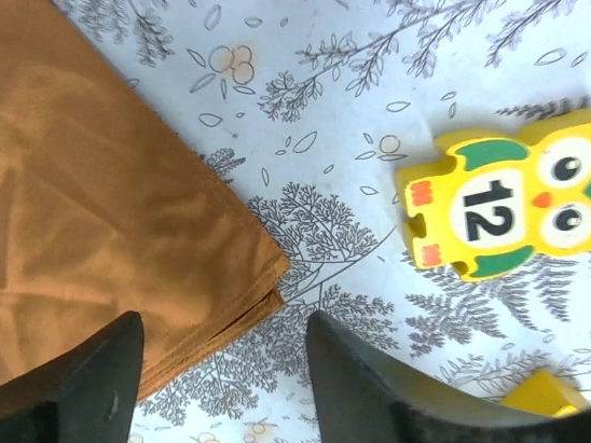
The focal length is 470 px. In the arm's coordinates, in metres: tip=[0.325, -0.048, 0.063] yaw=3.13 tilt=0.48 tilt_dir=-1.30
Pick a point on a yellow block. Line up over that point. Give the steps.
Yellow block: pixel (544, 396)
Going straight down, the gripper lands at: (245, 251)
Gap right in the picture ≈ 0.132 m
Gap up in the picture ≈ -0.057 m
Picture right, in the arm's axes = (cos(yaw), sin(yaw)) = (cos(3.13), sin(3.13)) = (-1.000, 0.012)
Picture up, in the arm's axes = (-sin(yaw), cos(yaw)) = (-0.012, -1.000)
Move = gap right * picture right + gap up * picture up = 0.132 * (-1.000, 0.012) + (-0.057) * (-0.012, -1.000) = (-0.131, 0.059) m
Target = tip + move = (0.325, -0.048) + (-0.131, 0.059) = (0.194, 0.011) m
Length of the move = sqrt((-0.131)^2 + 0.059^2) = 0.144 m
Lined up before the move (within 0.02 m)? 0.144 >= 0.02, so no
